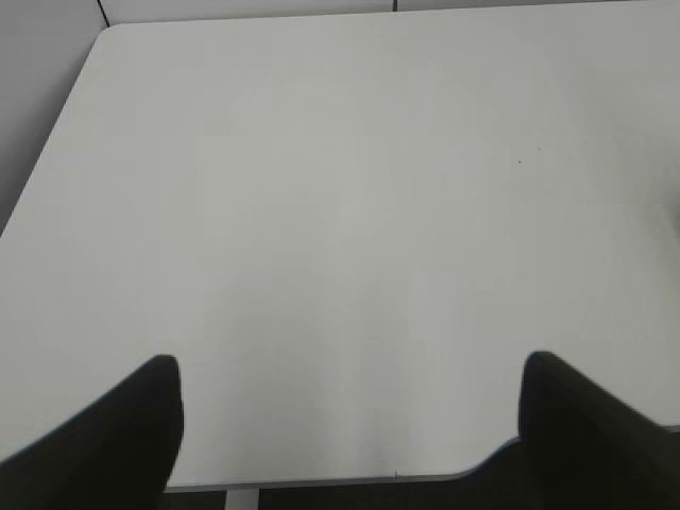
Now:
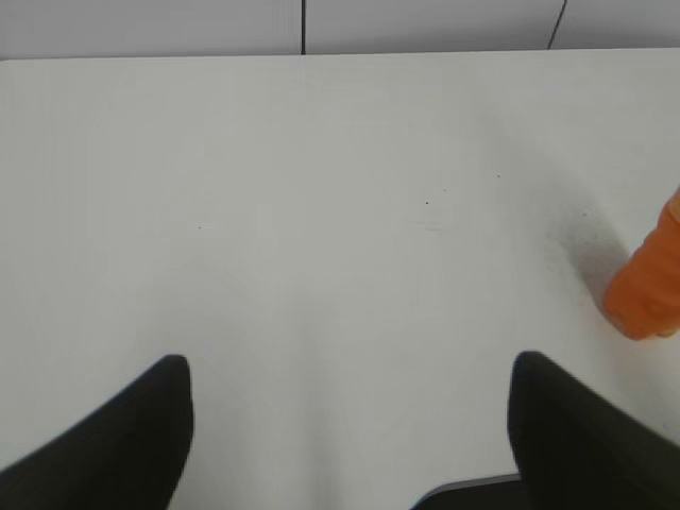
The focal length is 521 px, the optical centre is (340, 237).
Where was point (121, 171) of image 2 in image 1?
[221, 129]
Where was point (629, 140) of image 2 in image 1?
out of view
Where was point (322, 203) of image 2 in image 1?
[409, 161]
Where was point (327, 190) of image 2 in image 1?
[415, 148]
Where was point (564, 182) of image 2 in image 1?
[671, 140]
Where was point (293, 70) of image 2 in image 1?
[383, 26]
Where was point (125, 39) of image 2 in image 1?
[223, 1]
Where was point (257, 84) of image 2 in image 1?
[347, 42]
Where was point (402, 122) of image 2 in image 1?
[494, 78]
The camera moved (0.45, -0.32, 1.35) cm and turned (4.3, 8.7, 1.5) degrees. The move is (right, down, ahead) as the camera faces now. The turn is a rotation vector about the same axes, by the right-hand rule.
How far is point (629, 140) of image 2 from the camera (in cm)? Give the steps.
Same point in image 1: out of view, so can't triangulate
Depth by eye ≈ 51.4 cm
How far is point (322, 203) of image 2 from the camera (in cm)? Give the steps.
Same point in image 1: (409, 161)
Lens distortion: small
Without the rotation = (409, 161) rotated by (-4.3, -8.7, -1.5) degrees = (328, 200)
Shift in x = 328 - 322 = 6 px, too small to triangulate
Depth by eye ≈ 44.7 cm
